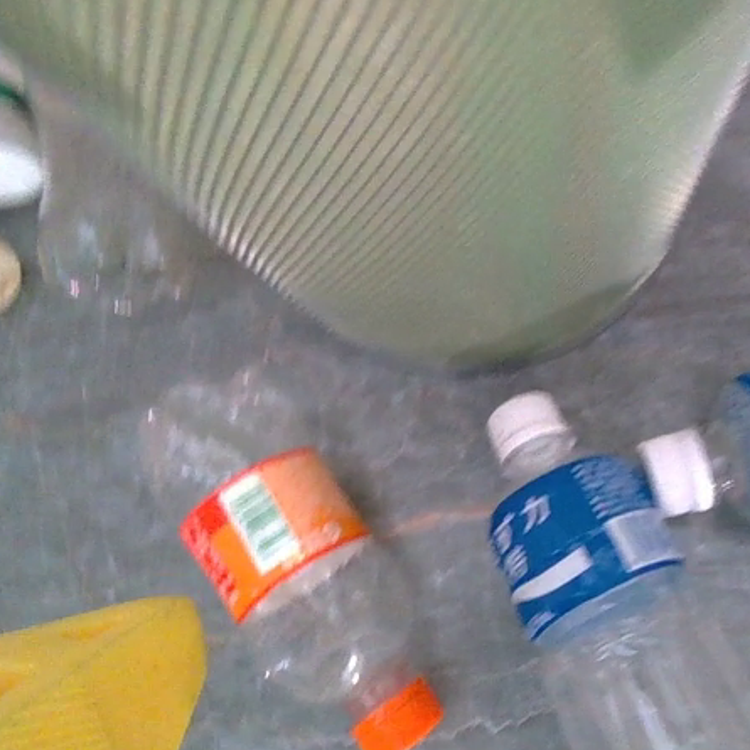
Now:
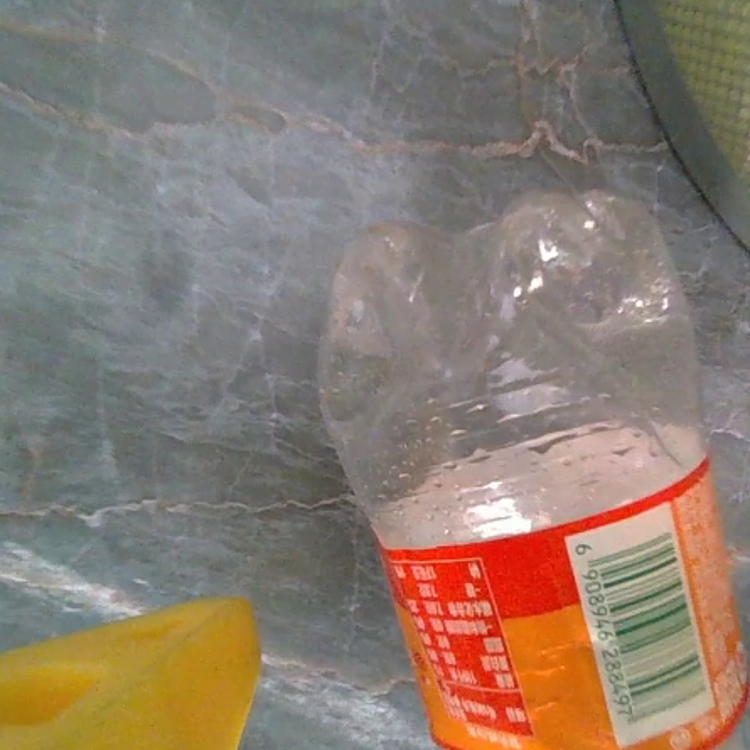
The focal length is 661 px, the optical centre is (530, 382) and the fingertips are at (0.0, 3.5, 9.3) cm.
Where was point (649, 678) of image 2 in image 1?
[266, 541]
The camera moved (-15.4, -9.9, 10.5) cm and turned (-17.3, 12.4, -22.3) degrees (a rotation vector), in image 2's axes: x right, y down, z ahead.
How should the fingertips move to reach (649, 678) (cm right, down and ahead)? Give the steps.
In image 1: (266, 541)
Lens distortion: small
Without the rotation = (266, 541) rotated by (17.3, -12.4, 22.3) degrees = (78, 194)
Shift in x = 78 - 649 = -571 px
Pixels from centre = 78 - 530 = -452 px
Depth = (focal length * move right - pixels from centre * move ahead) / shift = (661 * (-15.4) - (-452) * 10.5) / (-571) = (-10179.4 - (-4746)) / (-571) = -5433.4 / (-571) = 9.5 cm
Right of the camera = (x - centre x) * depth / focal length = (649 - 530) * 9.5 / 661 = 1.7 cm
Down from the camera = (y - centre y) * depth / focal length = (678 - 382) * 9.5 / 661 = 4.3 cm
From the fingertips = (right, down, depth) - fingertips = (1.7, 4.3, 9.5) - (0.0, 3.5, 9.3) = (1.7, 0.8, 0.2) cm
Would the fingertips close on that exact spot? yes
